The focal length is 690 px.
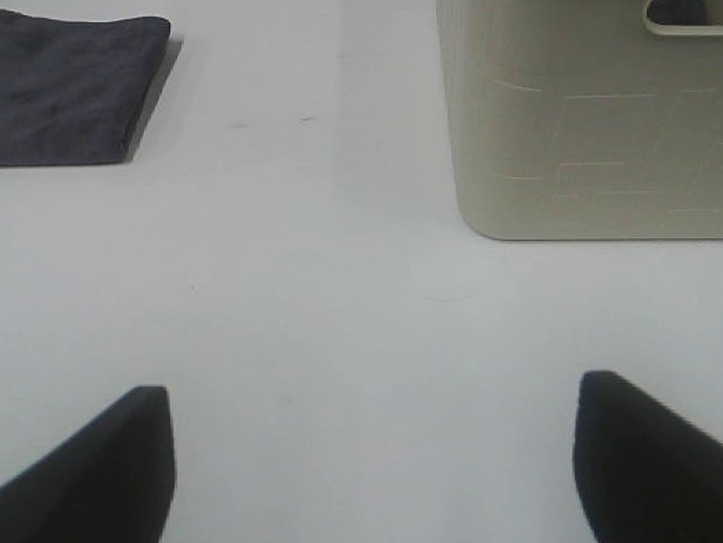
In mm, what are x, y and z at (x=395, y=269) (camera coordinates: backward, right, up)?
(-447, 22, 1)

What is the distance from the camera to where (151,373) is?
404 mm

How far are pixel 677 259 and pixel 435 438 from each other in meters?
0.203

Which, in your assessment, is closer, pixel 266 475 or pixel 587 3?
pixel 587 3

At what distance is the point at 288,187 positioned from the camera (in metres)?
0.495

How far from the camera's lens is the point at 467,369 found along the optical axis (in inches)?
15.77

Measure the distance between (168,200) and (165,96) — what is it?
0.120m

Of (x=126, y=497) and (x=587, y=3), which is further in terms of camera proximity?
(x=587, y=3)

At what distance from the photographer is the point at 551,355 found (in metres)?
0.405

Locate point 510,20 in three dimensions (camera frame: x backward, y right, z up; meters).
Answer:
(-0.313, 0.068, 0.115)

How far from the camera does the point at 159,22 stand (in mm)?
578

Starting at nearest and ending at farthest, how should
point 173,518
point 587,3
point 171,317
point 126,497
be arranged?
1. point 126,497
2. point 587,3
3. point 173,518
4. point 171,317

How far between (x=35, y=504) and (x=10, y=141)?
49.5 centimetres

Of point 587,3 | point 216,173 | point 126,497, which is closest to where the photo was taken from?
point 126,497

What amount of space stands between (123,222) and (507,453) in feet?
0.963

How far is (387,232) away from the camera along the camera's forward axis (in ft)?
1.530

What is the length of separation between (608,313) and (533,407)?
3.25 inches

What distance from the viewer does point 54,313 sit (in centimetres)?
43.2

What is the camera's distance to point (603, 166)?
1.277 feet

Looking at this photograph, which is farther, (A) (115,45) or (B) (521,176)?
(A) (115,45)

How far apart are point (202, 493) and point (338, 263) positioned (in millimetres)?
163

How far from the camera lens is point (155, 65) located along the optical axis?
1.843 ft

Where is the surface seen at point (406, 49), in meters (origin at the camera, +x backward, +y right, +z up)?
(-0.596, 0.039, 0.193)
